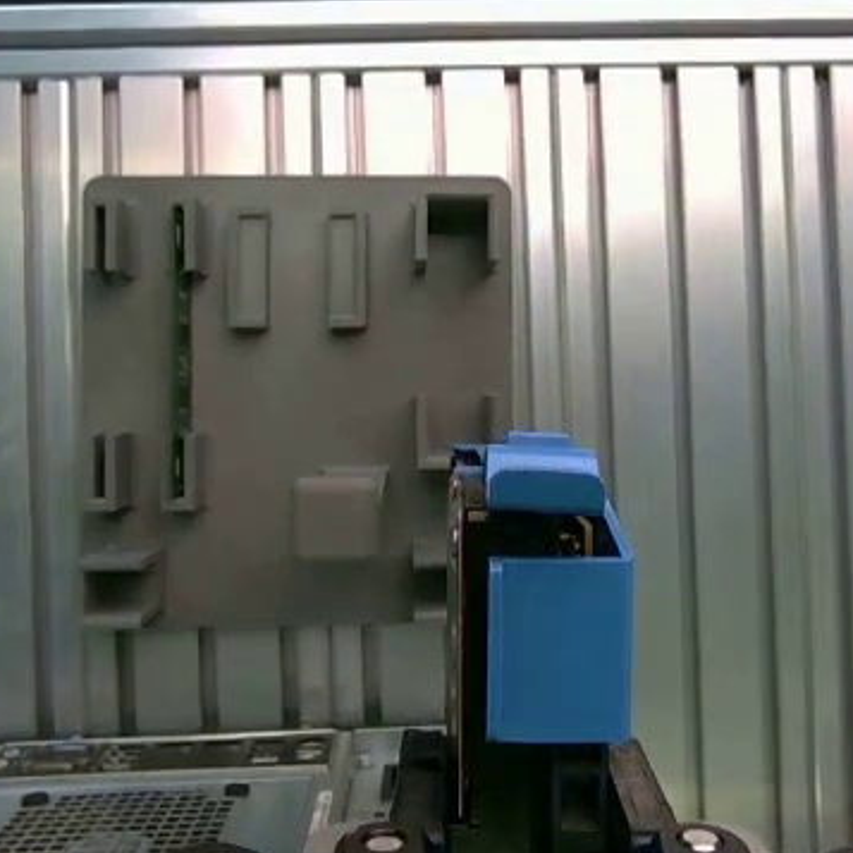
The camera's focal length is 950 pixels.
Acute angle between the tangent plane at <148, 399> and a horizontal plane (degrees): 3
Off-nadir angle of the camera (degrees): 3
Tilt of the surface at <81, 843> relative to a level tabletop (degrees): 90
